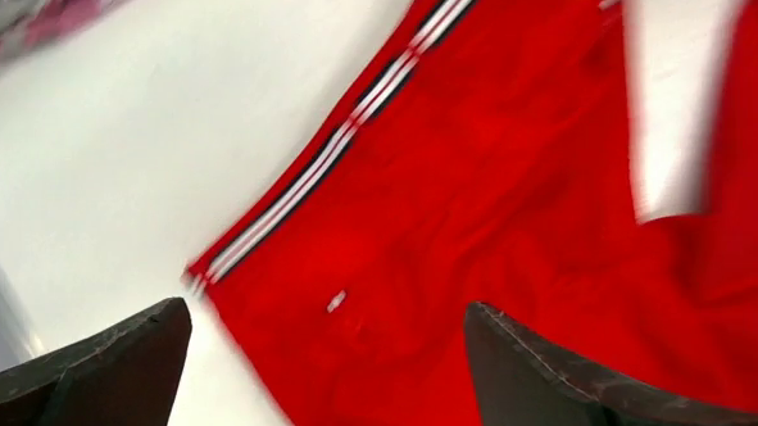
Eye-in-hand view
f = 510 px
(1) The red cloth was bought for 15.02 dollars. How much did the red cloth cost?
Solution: The red cloth cost 15.02 dollars.
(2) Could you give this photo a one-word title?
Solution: Fabric
(3) What is the depth gap between the gripper fingertips and the point @ (482, 200), along the approach direction only? A rough figure will do. Reply in plain English.
Solution: The forward offset of the point @ (482, 200) from the gripper's fingertips along the approach axis is 17 centimetres.
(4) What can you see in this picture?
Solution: A piece of red cloth with black and white striped trim lies on a white surface, with two dark gripper fingers reaching in from the bottom edge.
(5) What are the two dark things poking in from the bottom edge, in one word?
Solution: Gripper
(6) how much to nudge the hand left or right for the point @ (482, 200)
A rough figure will do. Reply in plain English.
Solution: The sideways correction needed to align the end effector with the point @ (482, 200) is 10 centimetres to the right.
